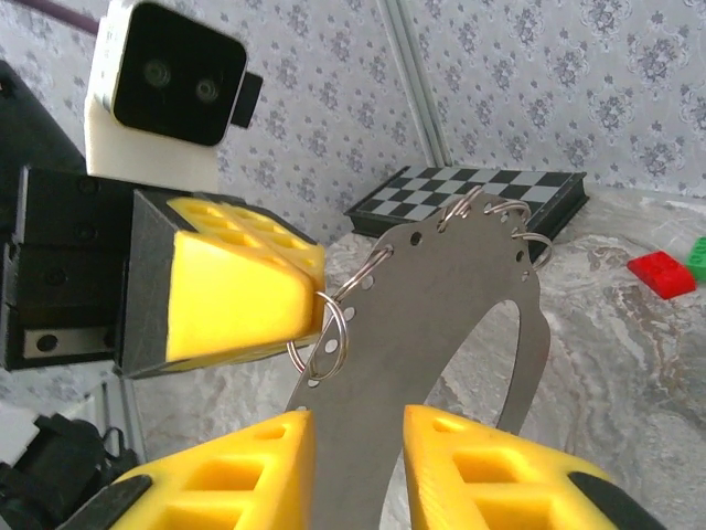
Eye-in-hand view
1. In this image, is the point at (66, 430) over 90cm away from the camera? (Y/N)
N
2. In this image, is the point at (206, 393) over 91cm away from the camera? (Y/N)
N
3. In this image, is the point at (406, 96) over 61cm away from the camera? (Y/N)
Y
